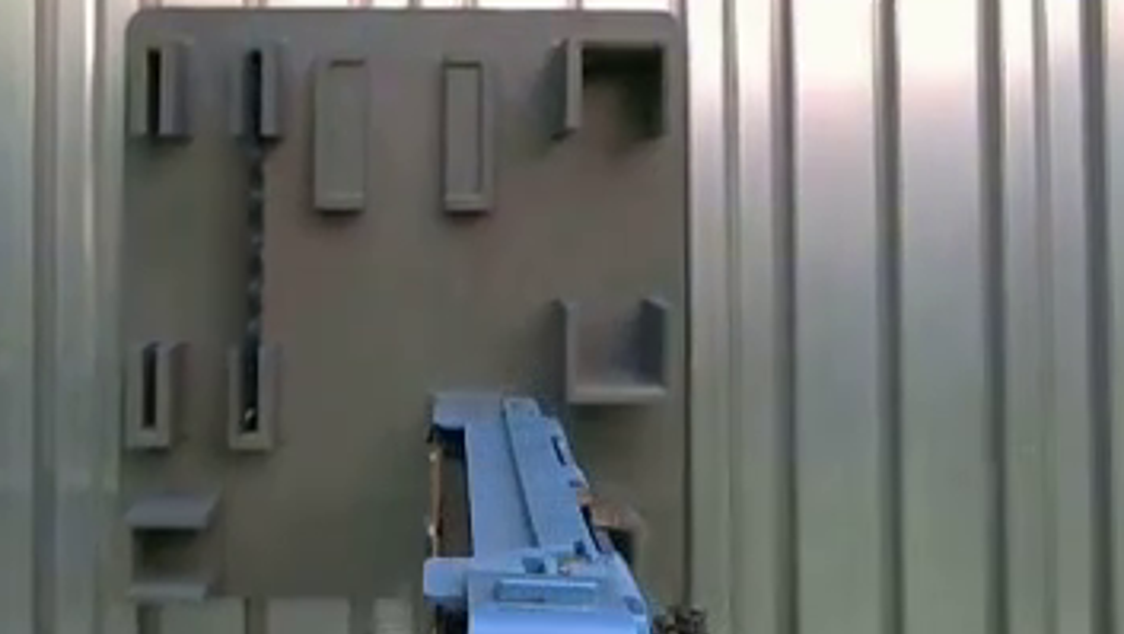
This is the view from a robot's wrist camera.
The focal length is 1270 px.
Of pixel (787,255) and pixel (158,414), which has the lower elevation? Pixel (787,255) is lower.
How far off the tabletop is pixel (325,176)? It's 1.8 centimeters up.
